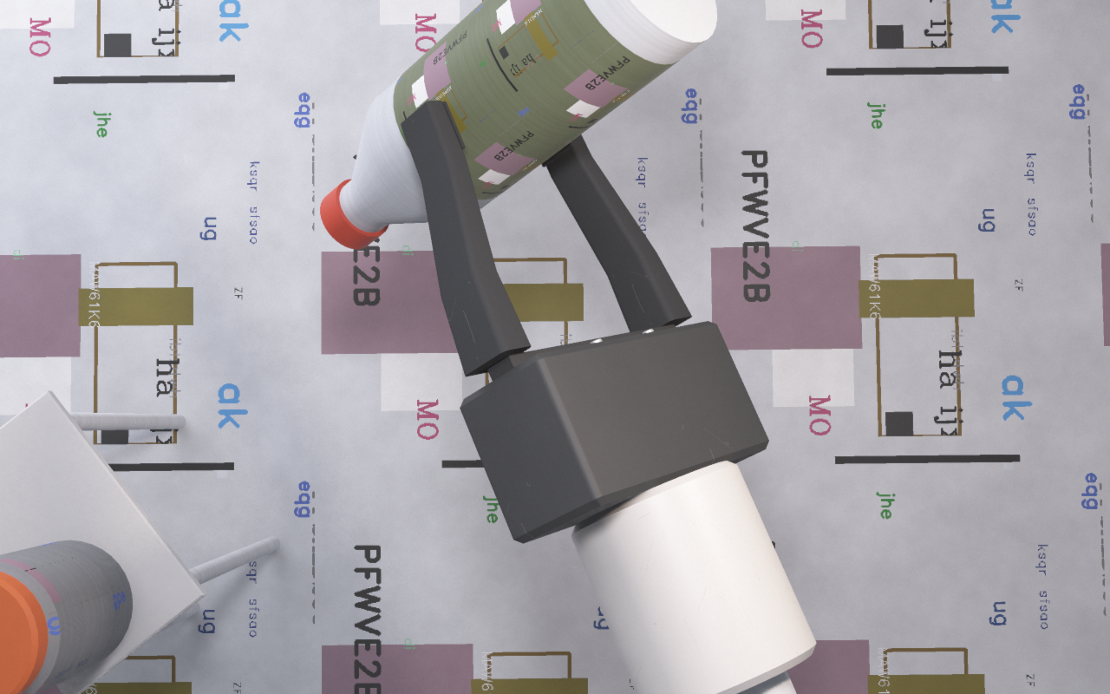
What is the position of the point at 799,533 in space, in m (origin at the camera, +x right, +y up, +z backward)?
(0.169, -0.128, -0.935)

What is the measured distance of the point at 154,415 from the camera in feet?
2.87

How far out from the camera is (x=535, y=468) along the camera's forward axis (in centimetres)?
49.6

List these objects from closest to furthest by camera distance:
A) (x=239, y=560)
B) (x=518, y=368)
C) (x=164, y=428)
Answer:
(x=518, y=368)
(x=239, y=560)
(x=164, y=428)

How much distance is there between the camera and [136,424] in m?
0.83

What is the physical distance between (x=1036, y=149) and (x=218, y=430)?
0.60 meters

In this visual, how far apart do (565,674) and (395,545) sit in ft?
0.48

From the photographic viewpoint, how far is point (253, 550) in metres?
0.86

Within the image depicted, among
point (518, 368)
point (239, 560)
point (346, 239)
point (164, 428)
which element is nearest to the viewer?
point (518, 368)

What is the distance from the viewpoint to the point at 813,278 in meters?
0.94

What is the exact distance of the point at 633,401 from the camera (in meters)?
0.52

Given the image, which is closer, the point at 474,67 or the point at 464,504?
the point at 474,67

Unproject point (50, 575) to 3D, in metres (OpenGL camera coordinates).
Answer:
(-0.226, -0.102, -0.607)

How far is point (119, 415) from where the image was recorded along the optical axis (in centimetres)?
80.3

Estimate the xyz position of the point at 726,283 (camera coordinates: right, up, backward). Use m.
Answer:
(0.119, 0.044, -0.944)

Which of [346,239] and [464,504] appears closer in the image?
[346,239]

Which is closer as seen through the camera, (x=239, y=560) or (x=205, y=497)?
(x=239, y=560)

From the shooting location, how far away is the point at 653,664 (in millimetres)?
501

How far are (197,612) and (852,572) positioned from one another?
45.1cm

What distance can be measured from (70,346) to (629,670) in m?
0.57

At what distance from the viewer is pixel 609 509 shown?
50.9 cm

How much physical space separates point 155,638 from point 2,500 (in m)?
0.26

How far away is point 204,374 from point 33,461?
247 mm
